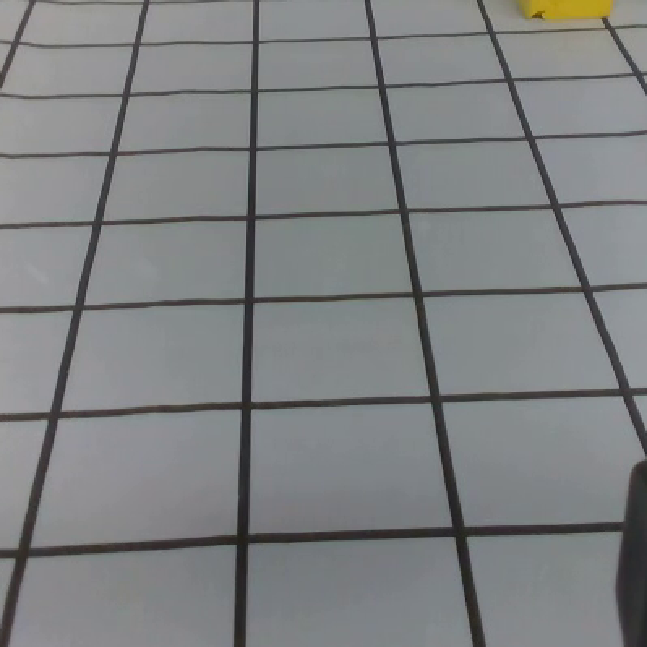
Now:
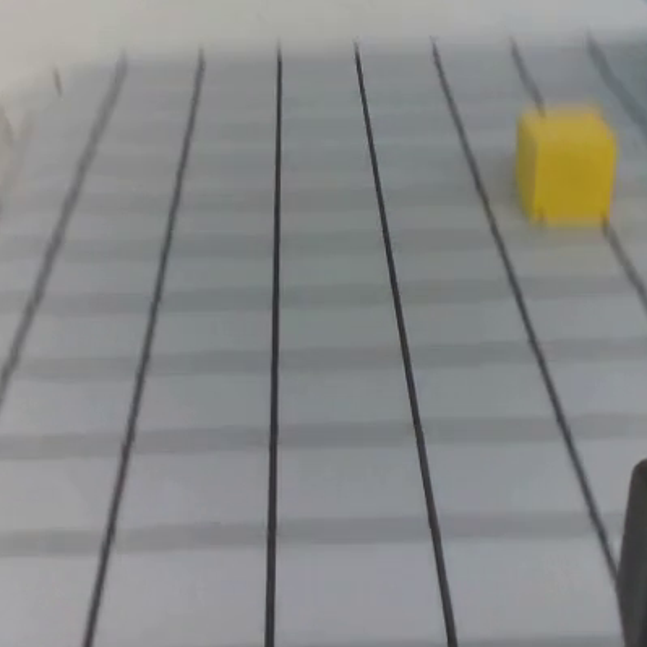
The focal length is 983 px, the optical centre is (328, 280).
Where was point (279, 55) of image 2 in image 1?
out of view
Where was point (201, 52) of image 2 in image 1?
out of view
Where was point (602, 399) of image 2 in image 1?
[600, 191]
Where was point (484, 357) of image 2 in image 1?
[477, 154]
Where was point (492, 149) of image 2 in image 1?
out of view
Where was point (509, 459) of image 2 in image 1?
[503, 249]
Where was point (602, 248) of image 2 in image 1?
[603, 46]
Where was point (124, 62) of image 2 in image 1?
out of view
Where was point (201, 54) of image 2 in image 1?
out of view
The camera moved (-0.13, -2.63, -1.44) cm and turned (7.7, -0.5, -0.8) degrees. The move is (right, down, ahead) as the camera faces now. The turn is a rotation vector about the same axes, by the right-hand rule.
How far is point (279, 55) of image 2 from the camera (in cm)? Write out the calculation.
Match in image 1: out of view, so can't triangulate
Estimated depth: about 66.6 cm
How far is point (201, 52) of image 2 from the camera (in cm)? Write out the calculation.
Match in image 1: out of view, so can't triangulate
Estimated depth: about 66.7 cm
